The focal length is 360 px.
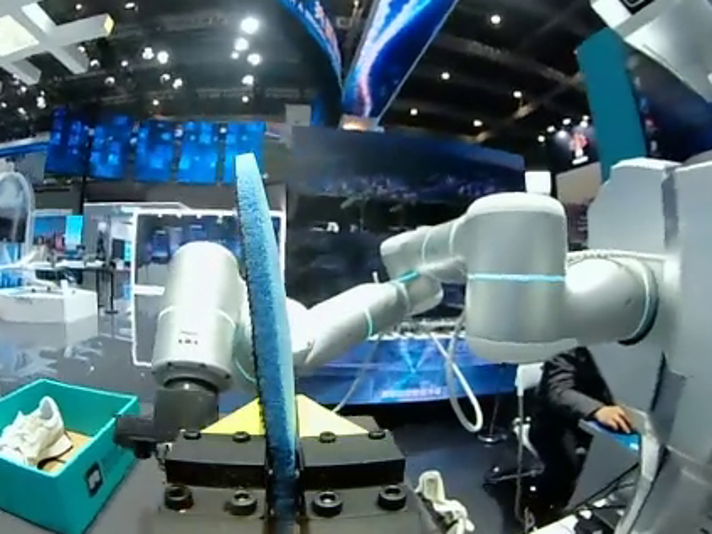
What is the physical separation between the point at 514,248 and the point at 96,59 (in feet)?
22.241

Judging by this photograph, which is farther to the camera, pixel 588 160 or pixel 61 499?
pixel 588 160

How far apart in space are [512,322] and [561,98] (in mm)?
7697

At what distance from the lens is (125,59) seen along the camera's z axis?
4351mm

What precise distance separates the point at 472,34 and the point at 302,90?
127.66 inches

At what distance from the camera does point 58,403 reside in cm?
60.2

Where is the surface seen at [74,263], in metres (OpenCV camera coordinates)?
(-4.708, -0.063, 4.662)

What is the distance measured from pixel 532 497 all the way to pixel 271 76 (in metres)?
6.602

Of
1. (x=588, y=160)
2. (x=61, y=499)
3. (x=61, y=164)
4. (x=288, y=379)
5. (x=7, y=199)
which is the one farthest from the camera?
(x=588, y=160)

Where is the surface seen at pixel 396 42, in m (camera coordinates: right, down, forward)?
(0.649, -2.977, 4.095)

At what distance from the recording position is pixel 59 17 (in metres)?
2.731

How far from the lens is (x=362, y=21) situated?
445.2 centimetres

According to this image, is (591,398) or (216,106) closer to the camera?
(591,398)

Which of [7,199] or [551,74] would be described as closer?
[7,199]

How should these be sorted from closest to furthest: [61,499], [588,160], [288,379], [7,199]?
[288,379]
[61,499]
[7,199]
[588,160]

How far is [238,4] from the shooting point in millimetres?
3618

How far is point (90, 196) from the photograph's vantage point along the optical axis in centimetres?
541.8

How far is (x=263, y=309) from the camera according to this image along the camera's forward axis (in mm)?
85

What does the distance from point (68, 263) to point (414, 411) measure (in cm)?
572.6

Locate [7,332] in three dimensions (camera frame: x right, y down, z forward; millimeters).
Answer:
(-4597, 909, 2988)

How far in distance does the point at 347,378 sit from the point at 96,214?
19.179 ft

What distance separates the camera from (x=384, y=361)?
96.61 inches

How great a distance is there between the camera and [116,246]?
212.91 inches
